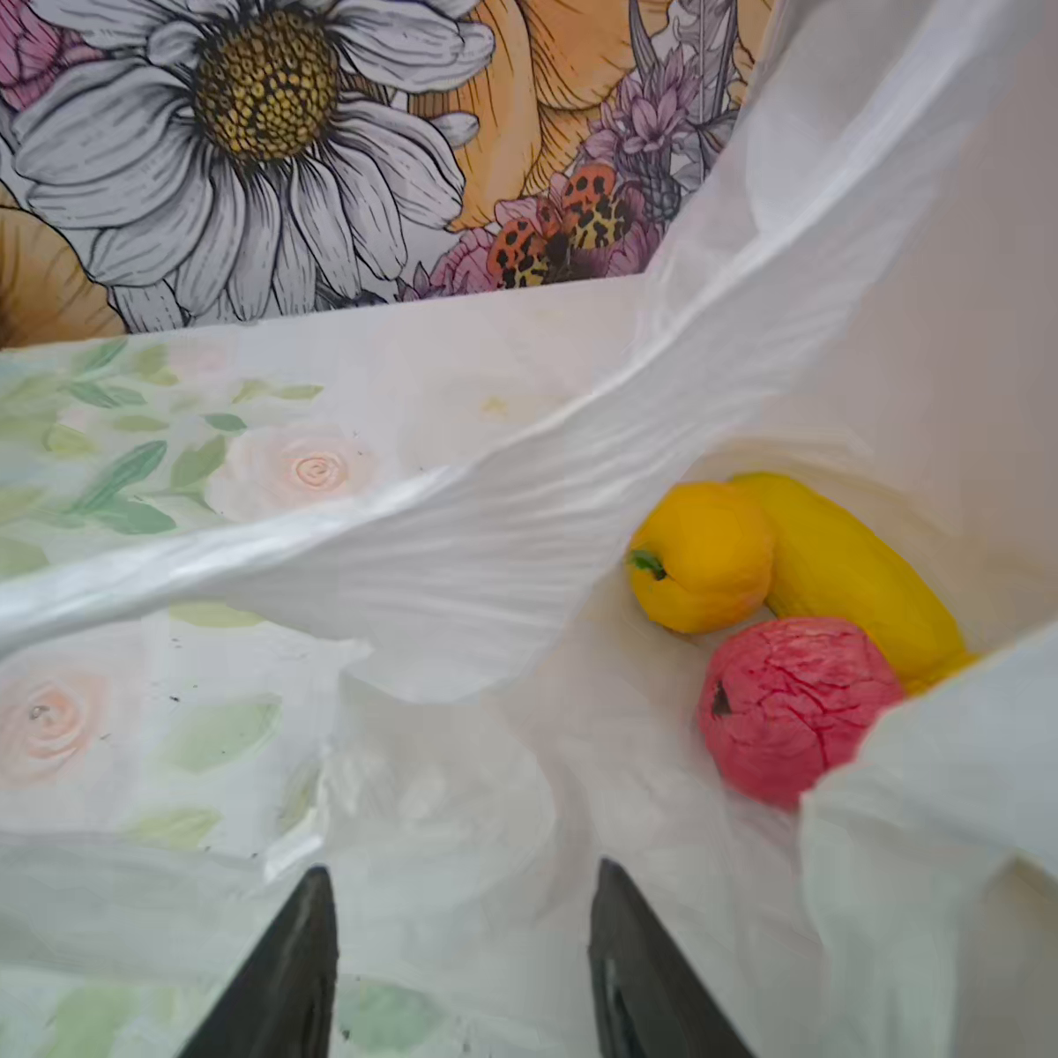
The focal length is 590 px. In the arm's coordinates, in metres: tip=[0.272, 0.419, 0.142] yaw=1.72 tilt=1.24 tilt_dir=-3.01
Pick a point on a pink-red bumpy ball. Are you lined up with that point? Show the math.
Pink-red bumpy ball: pixel (800, 685)
Going straight down, the gripper lands at: (431, 1036)
Error right in the picture: about 0.127 m
Error up in the picture: about 0.087 m
Picture right, in the arm's axes = (cos(yaw), sin(yaw)) = (cos(1.72), sin(1.72)) = (-0.149, 0.989)
Picture up, in the arm's axes = (-sin(yaw), cos(yaw)) = (-0.989, -0.149)
Move = error right * picture right + error up * picture up = 0.127 * (-0.149, 0.989) + 0.087 * (-0.989, -0.149) = (-0.105, 0.113) m
Target = tip + move = (0.272, 0.419) + (-0.105, 0.113) = (0.167, 0.532) m
Length of the move = sqrt((-0.105)^2 + 0.113^2) = 0.154 m
Lined up (within 0.02 m)? 0.154 >= 0.02, so no
